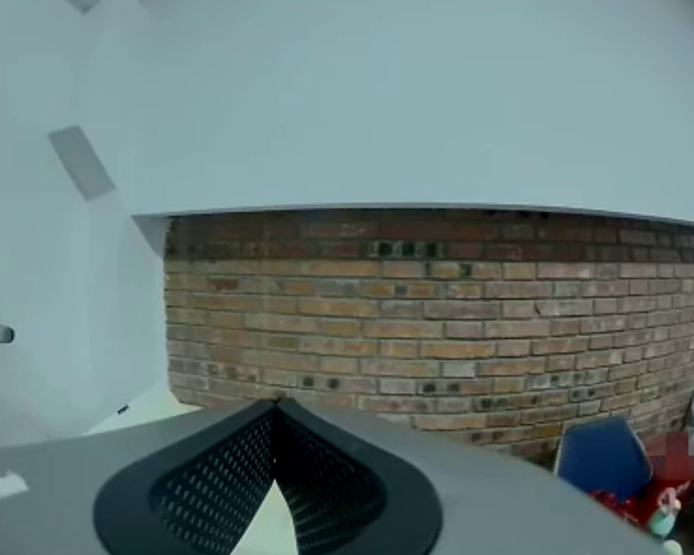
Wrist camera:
<question>quick q: the point at (139, 362) under 200 cm from the cam? Answer yes or no.</question>
<answer>yes</answer>
<question>quick q: the point at (497, 261) under 40 cm from the cam? Answer yes or no.</question>
<answer>no</answer>
<question>quick q: the point at (30, 216) under 30 cm from the cam? Answer yes or no.</question>
<answer>no</answer>
<question>quick q: the point at (124, 295) under 120 cm from the cam? Answer yes or no.</question>
<answer>yes</answer>
<question>quick q: the point at (257, 195) under 130 cm from the cam? Answer yes or no.</question>
<answer>yes</answer>
